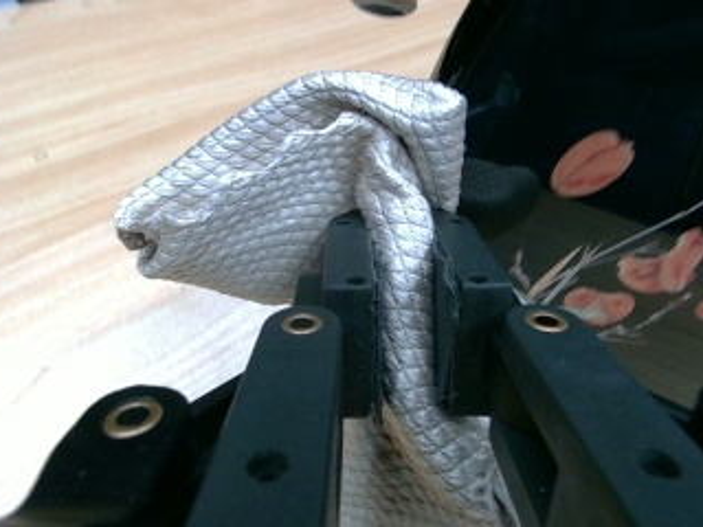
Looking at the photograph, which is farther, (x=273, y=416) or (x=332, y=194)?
(x=332, y=194)

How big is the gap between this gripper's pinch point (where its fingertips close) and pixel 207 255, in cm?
4.2

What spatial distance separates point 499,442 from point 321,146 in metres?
0.068

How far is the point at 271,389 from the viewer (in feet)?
0.200

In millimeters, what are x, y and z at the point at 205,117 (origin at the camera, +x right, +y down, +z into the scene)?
(-79, -79, 259)

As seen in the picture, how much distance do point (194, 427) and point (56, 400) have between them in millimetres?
139

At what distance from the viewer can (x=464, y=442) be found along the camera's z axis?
0.088 meters

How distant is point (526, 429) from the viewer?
0.239 ft

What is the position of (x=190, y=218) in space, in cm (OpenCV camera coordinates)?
(-3.6, -1.0, 10.8)

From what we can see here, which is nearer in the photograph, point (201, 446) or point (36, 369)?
point (201, 446)

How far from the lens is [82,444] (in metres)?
0.056

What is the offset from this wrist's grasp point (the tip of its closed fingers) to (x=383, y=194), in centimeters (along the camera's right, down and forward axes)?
(0.0, -1.0, -0.6)

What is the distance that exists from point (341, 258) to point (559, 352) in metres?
0.042

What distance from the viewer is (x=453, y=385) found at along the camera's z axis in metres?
0.084

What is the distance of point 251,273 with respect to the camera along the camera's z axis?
12.1 cm

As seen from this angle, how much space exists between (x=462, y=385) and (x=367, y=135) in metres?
0.055

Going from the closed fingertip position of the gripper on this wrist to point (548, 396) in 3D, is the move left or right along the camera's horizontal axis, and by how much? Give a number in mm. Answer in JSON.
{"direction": "right", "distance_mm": 18}

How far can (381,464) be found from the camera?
9.7 cm

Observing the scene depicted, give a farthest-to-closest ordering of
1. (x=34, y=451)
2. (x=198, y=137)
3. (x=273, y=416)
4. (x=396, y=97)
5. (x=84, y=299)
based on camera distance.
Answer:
1. (x=198, y=137)
2. (x=84, y=299)
3. (x=34, y=451)
4. (x=396, y=97)
5. (x=273, y=416)

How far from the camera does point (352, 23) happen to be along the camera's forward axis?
1.071ft

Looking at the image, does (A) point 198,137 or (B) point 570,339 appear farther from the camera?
(A) point 198,137

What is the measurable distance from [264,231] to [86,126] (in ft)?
0.612

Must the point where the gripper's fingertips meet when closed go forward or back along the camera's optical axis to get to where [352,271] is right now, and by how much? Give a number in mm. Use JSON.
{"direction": "back", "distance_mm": 22}

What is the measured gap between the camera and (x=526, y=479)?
6.7 cm

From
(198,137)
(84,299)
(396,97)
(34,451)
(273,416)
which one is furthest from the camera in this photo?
(198,137)

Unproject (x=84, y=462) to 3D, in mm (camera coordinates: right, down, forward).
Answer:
(-30, 22, 54)

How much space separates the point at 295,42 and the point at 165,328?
0.678ft
